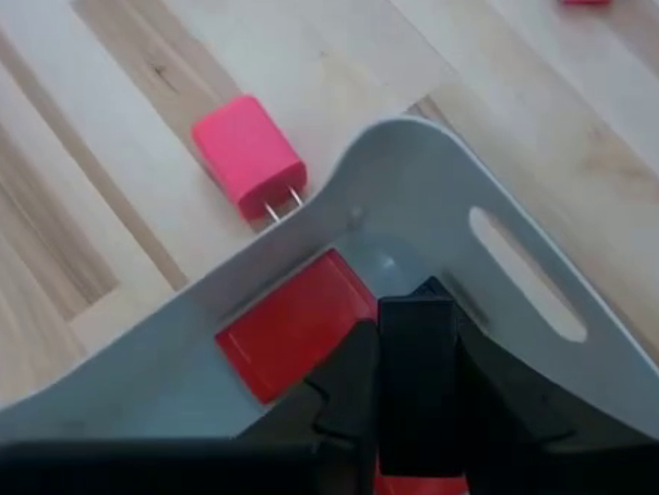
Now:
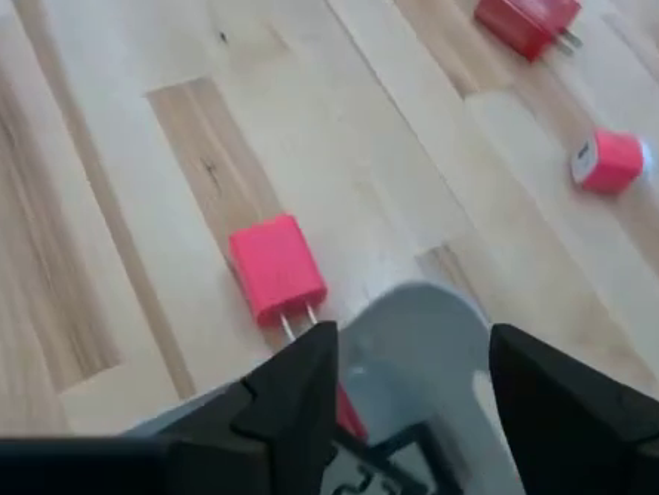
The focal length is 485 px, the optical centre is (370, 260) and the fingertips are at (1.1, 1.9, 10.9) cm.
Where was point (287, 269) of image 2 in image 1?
[257, 151]
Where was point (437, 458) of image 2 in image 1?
[454, 311]
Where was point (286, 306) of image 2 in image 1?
[266, 190]
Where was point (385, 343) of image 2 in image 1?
[374, 203]
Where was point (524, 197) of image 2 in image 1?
[505, 26]
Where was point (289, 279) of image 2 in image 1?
[261, 161]
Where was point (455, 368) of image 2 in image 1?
[452, 213]
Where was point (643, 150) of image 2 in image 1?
out of view
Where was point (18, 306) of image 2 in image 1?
[5, 248]
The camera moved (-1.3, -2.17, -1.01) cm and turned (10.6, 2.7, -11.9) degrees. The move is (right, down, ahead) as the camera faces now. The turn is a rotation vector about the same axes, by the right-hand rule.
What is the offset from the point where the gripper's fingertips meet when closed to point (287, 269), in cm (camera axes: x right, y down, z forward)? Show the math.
Match in image 1: (257, 151)
Lens distortion: small
Without the rotation = (257, 151) rotated by (-10.6, -2.7, 11.9) degrees = (252, 218)
Disparity in y = 218 - 269 = -51 px
Pixels from centre = 218 - 260 = -42 px
Depth = (focal length * move down - pixels from centre * move ahead) / disparity = (485 * (-2.17) - (-42) * (-1.01)) / (-51) = (-1052.45 - 42.42) / (-51) = -1094.87 / (-51) = 21.5 cm
Right of the camera = (x - centre x) * depth / focal length = (287 - 370) * 21.5 / 485 = -3.7 cm
Down from the camera = (y - centre y) * depth / focal length = (269 - 260) * 21.5 / 485 = 0.4 cm
Offset = (right, down, depth) - fingertips = (-3.7, 0.4, 21.5) - (1.1, 1.9, 10.9) = (-4.8, -1.5, 10.6) cm
Between the fingers? no
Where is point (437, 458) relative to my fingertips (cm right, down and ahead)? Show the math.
Match in image 1: (454, 311)
Lens distortion: small
Without the rotation = (454, 311) rotated by (-10.6, -2.7, 11.9) degrees = (411, 418)
Disparity in y = 418 - 458 = -40 px
Pixels from centre = 418 - 260 = 158 px
Depth = (focal length * move down - pixels from centre * move ahead) / disparity = (485 * (-2.17) - 158 * (-1.01)) / (-40) = (-1052.45 - (-159.58)) / (-40) = -892.87 / (-40) = 22.3 cm
Right of the camera = (x - centre x) * depth / focal length = (437 - 370) * 22.3 / 485 = 3.1 cm
Down from the camera = (y - centre y) * depth / focal length = (458 - 260) * 22.3 / 485 = 9.1 cm
Offset = (right, down, depth) - fingertips = (3.1, 9.1, 22.3) - (1.1, 1.9, 10.9) = (2.0, 7.2, 11.4) cm
Between the fingers? no
